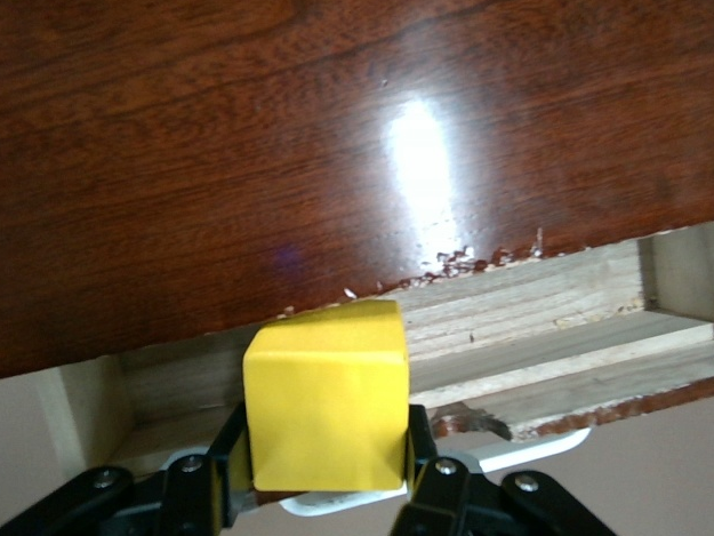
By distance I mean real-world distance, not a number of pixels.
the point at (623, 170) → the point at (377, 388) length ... 4.7 in
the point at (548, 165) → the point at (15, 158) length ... 6.8 in
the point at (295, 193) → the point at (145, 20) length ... 2.7 in
